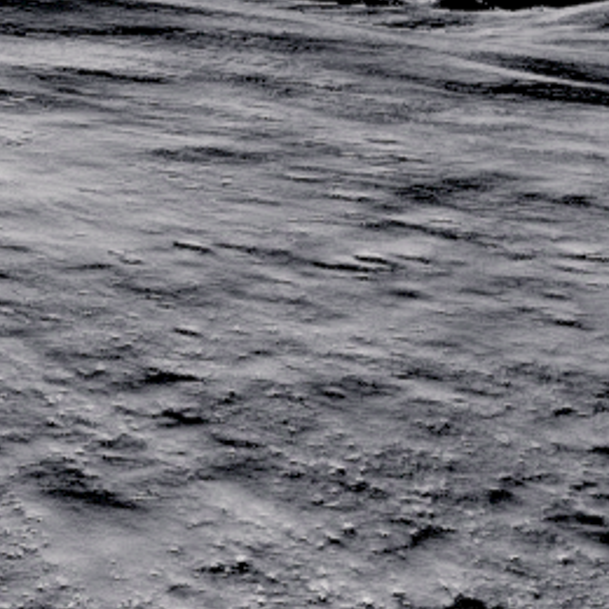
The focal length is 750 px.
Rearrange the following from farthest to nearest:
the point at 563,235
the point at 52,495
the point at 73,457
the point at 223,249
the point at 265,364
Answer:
the point at 563,235 → the point at 223,249 → the point at 265,364 → the point at 73,457 → the point at 52,495

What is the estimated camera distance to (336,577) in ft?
23.5

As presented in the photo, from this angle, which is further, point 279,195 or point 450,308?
point 279,195

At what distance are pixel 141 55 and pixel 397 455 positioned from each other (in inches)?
1740

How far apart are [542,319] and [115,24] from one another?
5471 centimetres

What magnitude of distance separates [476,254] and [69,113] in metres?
17.9

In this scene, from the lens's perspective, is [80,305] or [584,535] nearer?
[584,535]

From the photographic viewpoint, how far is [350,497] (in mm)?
8368

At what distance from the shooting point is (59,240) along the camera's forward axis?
14.6 metres

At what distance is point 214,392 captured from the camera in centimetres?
996

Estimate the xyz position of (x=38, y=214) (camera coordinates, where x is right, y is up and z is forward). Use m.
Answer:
(-5.67, 1.93, 15.93)

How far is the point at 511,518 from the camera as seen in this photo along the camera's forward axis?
852cm

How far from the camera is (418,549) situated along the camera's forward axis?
25.5ft

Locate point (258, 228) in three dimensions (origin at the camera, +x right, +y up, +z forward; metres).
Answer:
(-1.08, 1.80, 17.63)

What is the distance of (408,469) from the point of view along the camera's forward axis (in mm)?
9072

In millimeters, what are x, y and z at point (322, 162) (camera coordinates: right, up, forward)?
(593, 4863, 25676)

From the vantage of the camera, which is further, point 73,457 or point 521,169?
point 521,169

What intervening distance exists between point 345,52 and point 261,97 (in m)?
22.3

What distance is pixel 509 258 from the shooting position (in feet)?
59.0

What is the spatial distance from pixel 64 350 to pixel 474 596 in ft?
20.5

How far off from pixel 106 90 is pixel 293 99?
30.5 feet

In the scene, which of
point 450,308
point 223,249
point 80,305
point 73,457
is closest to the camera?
point 73,457

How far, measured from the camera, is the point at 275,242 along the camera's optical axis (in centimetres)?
1678
